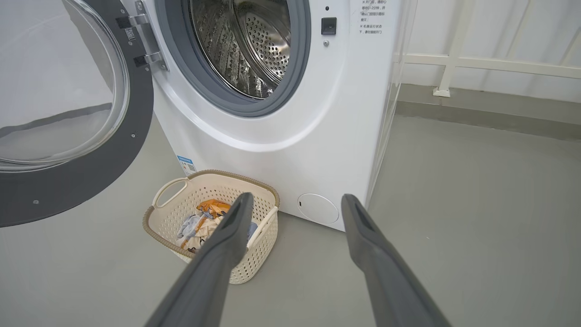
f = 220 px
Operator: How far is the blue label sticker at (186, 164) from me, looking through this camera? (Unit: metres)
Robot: 0.703 metres, roughly.
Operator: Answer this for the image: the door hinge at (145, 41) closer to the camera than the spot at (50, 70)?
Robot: no
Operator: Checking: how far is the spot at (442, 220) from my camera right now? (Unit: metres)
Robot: Close to 0.585 metres.
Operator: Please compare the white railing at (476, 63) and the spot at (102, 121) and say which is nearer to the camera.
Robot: That's the spot at (102, 121).
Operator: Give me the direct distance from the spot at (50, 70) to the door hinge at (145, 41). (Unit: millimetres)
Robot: 171 millimetres
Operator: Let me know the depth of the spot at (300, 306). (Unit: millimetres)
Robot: It's roughly 452 millimetres from the lens.
